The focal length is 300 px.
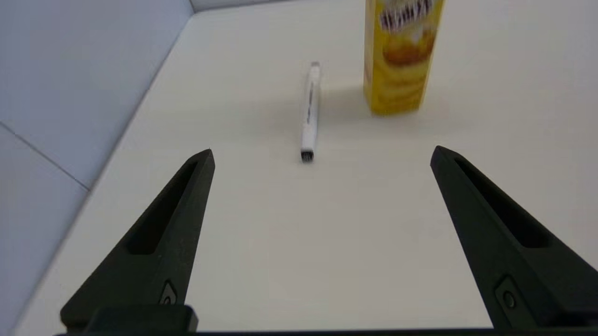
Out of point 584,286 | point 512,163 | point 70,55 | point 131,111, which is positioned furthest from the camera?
point 131,111

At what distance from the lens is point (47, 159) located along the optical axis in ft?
0.98

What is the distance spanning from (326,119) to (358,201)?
115mm

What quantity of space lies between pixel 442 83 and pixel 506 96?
6.9 centimetres

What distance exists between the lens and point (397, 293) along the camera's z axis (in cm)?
22.7

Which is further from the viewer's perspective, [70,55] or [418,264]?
[70,55]

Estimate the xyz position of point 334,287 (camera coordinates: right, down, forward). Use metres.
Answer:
(0.024, 0.091, 0.237)

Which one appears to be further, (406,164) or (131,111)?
(131,111)

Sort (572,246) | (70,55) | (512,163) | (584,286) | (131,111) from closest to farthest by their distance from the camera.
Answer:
(584,286), (572,246), (512,163), (70,55), (131,111)

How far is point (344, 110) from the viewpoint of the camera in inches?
13.97

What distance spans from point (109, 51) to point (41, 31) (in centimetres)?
8.4

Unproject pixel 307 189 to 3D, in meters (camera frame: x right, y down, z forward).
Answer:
(0.004, 0.017, 0.296)

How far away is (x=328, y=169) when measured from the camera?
0.31 m

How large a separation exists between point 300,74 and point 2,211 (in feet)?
1.11

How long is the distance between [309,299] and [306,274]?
2.0 centimetres

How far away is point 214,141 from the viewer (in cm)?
35.6

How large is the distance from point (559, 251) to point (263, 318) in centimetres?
20.5

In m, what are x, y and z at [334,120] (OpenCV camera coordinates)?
(0.035, -0.060, 0.348)

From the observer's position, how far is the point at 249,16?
0.53 metres

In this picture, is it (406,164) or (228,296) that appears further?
(406,164)

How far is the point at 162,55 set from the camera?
19.07 inches

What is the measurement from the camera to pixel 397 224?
26.1 centimetres

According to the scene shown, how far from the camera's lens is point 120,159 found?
1.183ft
